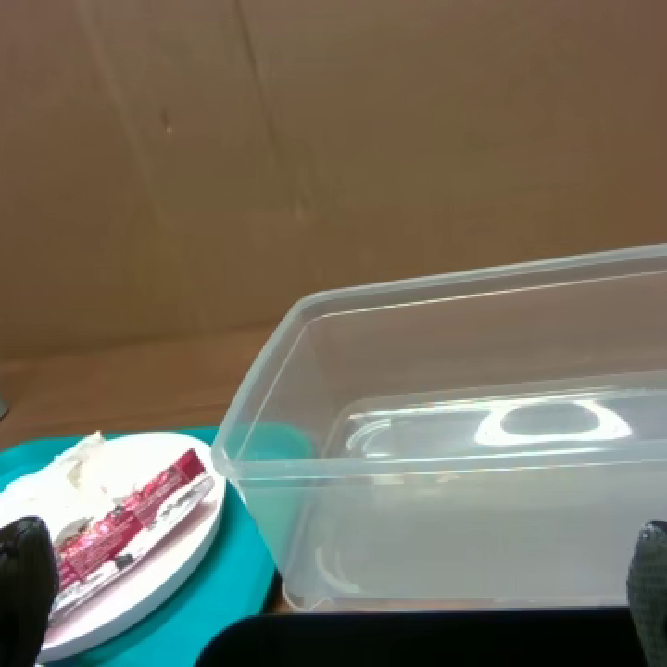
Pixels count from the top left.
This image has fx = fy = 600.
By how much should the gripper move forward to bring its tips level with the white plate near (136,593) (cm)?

That'd be 17 centimeters.

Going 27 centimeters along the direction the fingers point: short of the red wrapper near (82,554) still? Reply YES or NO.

NO

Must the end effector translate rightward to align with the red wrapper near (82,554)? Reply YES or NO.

NO

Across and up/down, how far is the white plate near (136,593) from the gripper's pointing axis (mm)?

Shift 117 millimeters to the left and 206 millimeters down.

